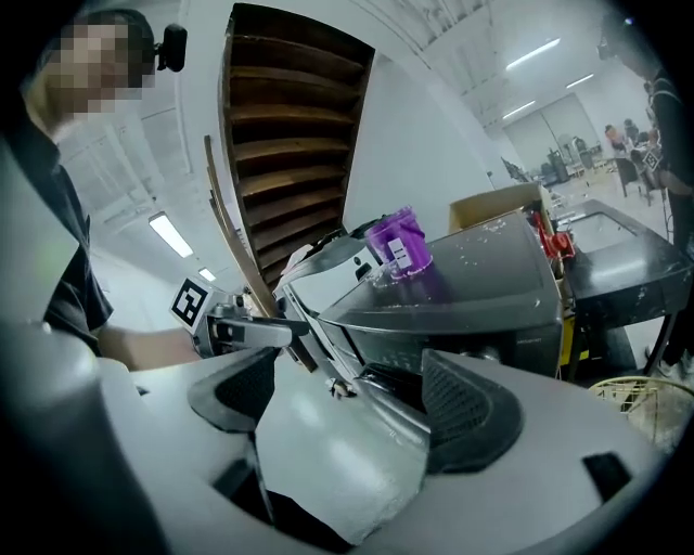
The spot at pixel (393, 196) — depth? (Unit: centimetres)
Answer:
The z-distance from the camera to the spot at pixel (393, 196) is 153.8 cm.
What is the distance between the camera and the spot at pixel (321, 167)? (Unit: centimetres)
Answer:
The spot at pixel (321, 167) lies at roughly 150.7 cm from the camera.
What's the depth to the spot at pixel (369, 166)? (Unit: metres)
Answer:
The spot at pixel (369, 166) is at a depth of 1.510 m.
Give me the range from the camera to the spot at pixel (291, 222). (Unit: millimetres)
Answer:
The spot at pixel (291, 222) is at a depth of 1689 mm.
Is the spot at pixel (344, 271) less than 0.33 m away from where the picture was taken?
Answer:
Nope
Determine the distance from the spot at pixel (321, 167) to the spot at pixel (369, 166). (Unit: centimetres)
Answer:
The real-world distance between the spot at pixel (321, 167) and the spot at pixel (369, 166) is approximately 49.1 cm.
